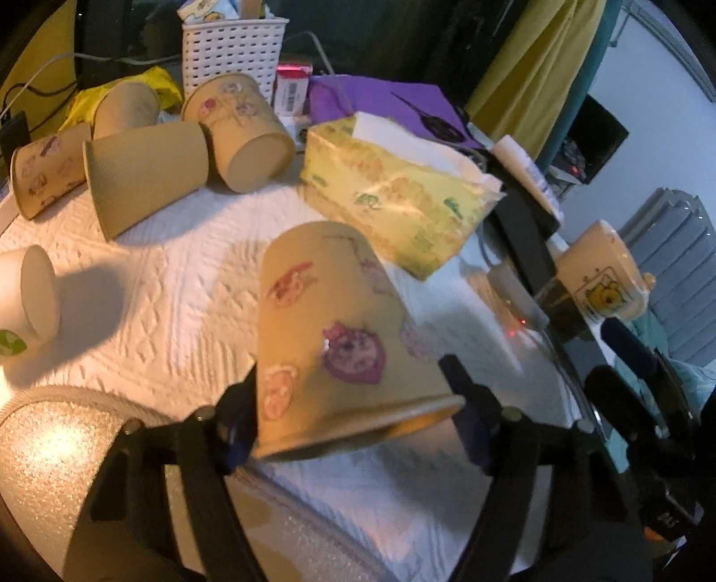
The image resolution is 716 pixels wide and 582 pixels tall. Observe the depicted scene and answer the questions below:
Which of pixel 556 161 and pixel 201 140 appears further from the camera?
pixel 556 161

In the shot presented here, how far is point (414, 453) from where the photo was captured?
120mm

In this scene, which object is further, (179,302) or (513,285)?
(513,285)

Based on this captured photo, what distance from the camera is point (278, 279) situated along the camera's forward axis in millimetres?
100

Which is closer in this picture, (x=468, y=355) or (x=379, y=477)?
(x=379, y=477)

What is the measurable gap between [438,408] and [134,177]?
0.178 m

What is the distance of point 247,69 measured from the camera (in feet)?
0.612

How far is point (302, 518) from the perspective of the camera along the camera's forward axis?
0.087 metres

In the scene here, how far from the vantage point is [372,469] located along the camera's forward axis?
0.111m

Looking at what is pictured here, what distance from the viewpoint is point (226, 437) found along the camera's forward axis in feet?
0.216

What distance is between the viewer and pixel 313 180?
0.178 meters

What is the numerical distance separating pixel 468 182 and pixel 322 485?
0.184m

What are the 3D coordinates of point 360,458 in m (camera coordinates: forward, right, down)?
(0.113, 0.002, 0.081)

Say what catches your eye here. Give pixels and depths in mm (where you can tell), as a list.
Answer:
- yellow tissue pack (394, 197): 152 mm
- white basket (233, 49)
- white cloth (179, 287): 130 mm

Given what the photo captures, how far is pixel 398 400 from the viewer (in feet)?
0.211

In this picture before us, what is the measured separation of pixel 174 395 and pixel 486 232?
0.873 feet

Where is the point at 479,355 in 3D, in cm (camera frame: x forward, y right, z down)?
(16.2, 8.1, 4.4)

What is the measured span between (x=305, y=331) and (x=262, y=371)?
0.021 meters
